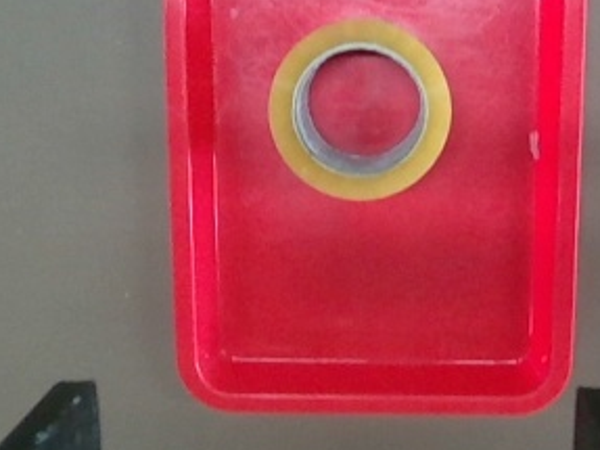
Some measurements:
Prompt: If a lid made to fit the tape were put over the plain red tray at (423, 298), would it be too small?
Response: Yes.

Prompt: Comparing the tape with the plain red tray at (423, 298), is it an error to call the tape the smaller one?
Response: No.

